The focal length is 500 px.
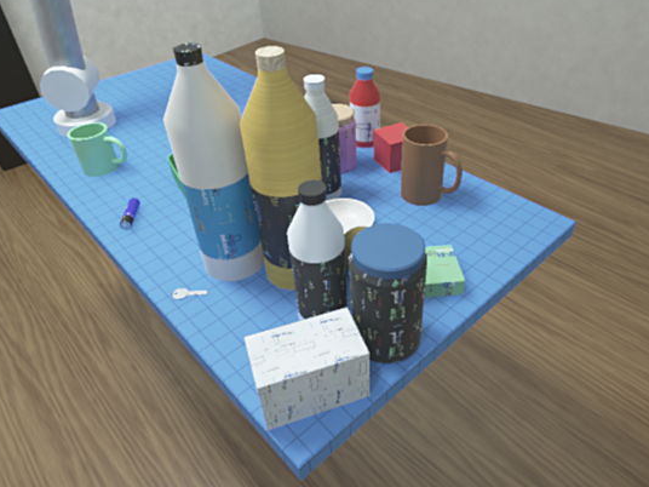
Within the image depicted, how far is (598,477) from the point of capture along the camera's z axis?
1206 mm

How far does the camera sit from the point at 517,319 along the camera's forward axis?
5.235 ft

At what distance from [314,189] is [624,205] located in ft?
6.37

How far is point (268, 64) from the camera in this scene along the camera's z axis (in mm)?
522

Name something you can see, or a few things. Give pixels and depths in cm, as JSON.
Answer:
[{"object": "bottle", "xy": [213, 168], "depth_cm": 59.9}, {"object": "jar", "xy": [388, 290], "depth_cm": 50.7}, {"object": "box", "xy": [309, 367], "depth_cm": 50.2}, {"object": "cube", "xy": [389, 147], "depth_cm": 87.2}]

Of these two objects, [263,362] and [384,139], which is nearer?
[263,362]

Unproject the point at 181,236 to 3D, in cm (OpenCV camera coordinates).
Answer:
(-22.4, -1.1, 79.9)

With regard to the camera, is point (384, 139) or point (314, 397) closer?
point (314, 397)

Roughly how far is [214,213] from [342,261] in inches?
7.02

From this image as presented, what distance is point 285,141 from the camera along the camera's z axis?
54.8 centimetres

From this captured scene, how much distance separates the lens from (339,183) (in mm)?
845

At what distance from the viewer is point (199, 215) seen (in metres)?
0.65

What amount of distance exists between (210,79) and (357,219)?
32.8cm

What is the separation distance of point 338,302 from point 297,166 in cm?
17.0

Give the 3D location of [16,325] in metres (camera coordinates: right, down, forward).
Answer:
(-1.013, 0.268, 1.723)

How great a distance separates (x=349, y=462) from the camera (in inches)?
50.56

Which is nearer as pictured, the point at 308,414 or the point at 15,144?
the point at 308,414

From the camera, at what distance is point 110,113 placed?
3.610ft
